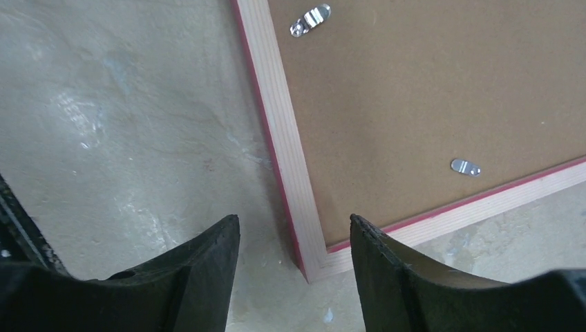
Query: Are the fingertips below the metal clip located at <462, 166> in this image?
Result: Yes.
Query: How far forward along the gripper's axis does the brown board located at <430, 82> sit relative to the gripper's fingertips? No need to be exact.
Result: 8 centimeters.
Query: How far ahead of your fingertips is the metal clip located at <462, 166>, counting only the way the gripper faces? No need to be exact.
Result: 5 centimeters.
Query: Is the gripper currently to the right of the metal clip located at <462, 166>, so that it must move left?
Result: No.
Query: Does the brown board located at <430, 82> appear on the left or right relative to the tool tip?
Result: Right.
